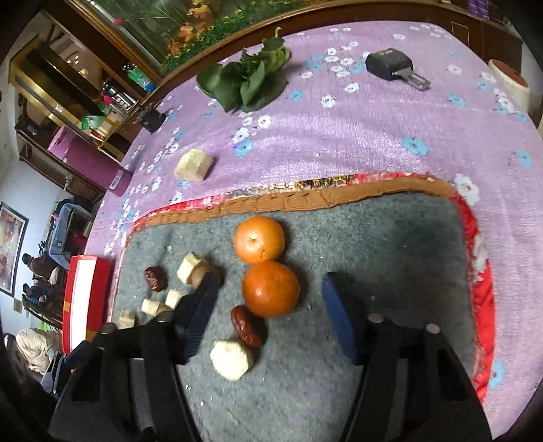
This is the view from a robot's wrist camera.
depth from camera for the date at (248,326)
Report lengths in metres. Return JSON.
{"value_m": 0.126}
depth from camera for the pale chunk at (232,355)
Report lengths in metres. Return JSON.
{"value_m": 0.118}
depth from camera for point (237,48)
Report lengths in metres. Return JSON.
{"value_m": 0.845}
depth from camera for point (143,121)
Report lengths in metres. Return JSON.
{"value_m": 0.417}
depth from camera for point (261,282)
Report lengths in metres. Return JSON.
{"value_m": 0.116}
